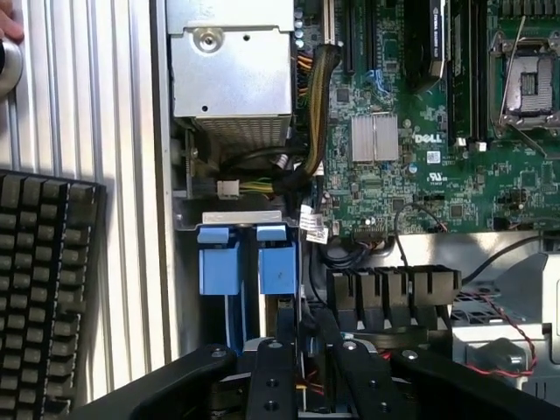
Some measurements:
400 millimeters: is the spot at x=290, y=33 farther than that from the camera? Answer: no
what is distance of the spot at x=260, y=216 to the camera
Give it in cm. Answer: approx. 19.5 centimeters
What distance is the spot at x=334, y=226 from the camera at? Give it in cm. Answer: approx. 33.2 centimeters
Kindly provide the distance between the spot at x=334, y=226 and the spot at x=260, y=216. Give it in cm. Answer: approx. 15.1 centimeters
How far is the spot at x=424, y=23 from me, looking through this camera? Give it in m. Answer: approx. 0.274 meters
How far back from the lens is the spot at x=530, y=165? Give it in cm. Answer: approx. 33.7 centimeters
